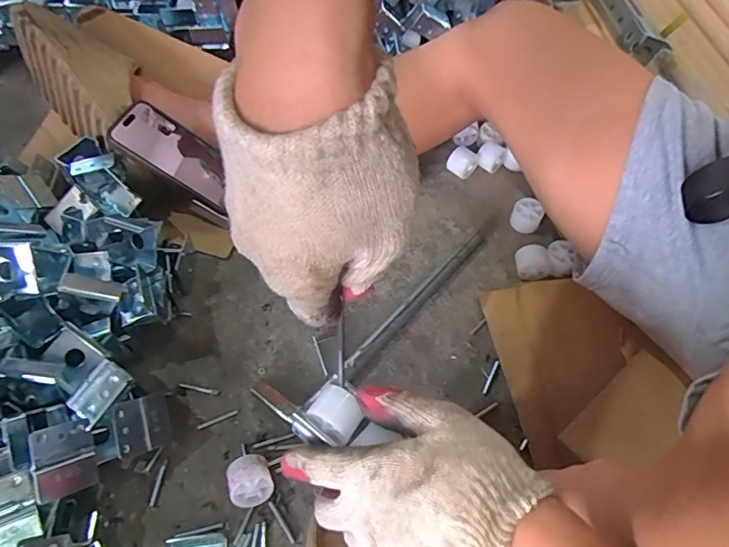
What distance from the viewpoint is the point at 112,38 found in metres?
0.61

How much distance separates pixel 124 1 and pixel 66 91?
265 mm

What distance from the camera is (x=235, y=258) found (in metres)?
0.57

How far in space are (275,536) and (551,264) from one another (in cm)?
38.2

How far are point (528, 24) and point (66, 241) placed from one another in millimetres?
511

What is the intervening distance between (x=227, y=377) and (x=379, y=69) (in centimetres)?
38.7

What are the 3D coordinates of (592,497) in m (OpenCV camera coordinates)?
(0.135, 0.133, 0.303)

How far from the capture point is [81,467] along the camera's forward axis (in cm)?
38.6

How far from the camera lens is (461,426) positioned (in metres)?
0.30

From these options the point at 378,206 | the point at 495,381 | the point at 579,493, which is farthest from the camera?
the point at 495,381

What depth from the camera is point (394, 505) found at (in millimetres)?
286

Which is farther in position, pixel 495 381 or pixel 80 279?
pixel 495 381

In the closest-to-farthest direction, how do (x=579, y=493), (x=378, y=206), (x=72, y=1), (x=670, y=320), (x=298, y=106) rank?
(x=298, y=106), (x=378, y=206), (x=579, y=493), (x=670, y=320), (x=72, y=1)

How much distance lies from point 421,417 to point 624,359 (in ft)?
0.92

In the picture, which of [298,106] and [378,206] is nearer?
[298,106]

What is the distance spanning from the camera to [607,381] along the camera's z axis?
48.5 cm

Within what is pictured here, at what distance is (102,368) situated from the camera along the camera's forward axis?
16.15 inches

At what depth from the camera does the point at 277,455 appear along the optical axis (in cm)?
45.2

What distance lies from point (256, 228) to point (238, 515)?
0.31 metres

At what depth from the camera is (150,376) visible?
0.49 metres

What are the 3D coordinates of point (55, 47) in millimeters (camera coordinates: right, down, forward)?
(-332, -243, 550)

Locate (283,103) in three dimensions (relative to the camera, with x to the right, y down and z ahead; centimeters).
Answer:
(-2.8, -5.8, 17.5)

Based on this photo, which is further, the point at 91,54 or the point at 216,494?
the point at 91,54
